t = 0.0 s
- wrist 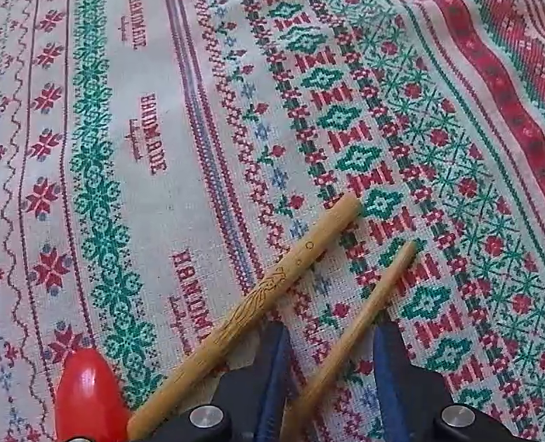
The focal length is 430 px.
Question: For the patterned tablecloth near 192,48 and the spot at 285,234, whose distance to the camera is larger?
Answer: patterned tablecloth near 192,48

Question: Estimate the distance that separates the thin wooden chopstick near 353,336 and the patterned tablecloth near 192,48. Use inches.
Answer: 5.3

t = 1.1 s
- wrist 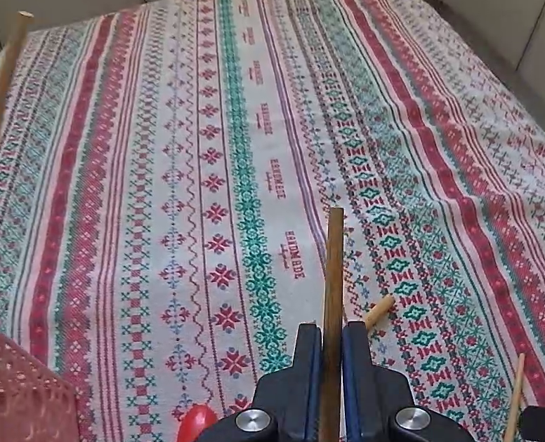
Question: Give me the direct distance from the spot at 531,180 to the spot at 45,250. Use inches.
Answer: 15.9

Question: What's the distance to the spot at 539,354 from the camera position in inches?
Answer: 9.5

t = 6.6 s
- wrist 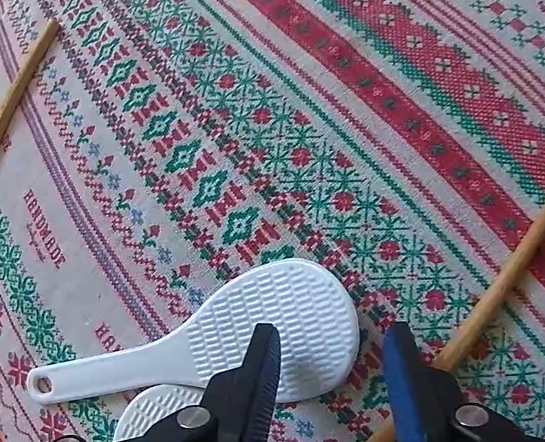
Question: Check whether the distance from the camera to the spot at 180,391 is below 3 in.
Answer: No

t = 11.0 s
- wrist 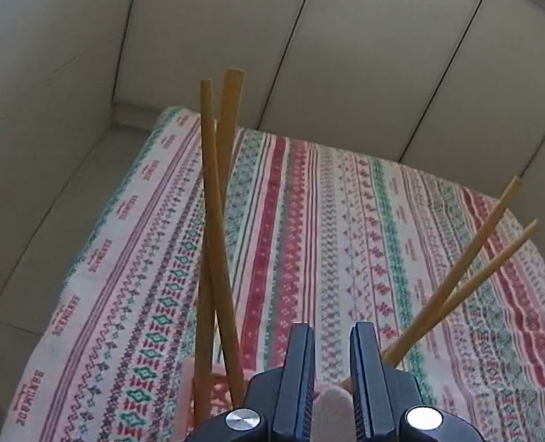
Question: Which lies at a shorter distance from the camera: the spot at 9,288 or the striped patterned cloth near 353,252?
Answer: striped patterned cloth near 353,252

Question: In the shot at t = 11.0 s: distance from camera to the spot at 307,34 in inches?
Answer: 37.9

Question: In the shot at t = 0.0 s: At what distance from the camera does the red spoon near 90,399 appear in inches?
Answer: 4.6

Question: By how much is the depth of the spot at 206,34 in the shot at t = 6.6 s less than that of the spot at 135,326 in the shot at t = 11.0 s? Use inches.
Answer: 5.2

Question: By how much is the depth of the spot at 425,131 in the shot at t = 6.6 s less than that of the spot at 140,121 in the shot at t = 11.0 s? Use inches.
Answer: 38.1

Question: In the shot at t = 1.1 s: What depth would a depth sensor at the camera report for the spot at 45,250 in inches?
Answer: 11.4

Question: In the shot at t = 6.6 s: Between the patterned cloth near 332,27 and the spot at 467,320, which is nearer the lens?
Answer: spot at 467,320

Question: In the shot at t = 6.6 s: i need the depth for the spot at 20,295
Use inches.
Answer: 6.4

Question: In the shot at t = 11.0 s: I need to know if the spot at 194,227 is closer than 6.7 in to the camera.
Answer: No

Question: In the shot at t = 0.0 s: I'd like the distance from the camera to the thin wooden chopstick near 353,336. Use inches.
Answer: 5.0

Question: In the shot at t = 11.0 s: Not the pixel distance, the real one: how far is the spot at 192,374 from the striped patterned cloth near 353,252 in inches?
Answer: 12.3

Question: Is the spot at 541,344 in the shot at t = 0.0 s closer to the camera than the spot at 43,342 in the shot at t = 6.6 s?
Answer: Yes

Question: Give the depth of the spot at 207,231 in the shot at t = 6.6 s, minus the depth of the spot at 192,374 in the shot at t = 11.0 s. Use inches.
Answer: -0.9

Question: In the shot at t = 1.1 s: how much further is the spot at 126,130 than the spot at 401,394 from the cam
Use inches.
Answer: 10.8

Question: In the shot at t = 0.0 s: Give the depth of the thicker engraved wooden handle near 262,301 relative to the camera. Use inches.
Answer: 5.1

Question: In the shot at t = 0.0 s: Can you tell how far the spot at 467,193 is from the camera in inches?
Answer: 5.5

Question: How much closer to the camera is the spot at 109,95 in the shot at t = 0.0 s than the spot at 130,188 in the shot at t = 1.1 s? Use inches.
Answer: 6.0

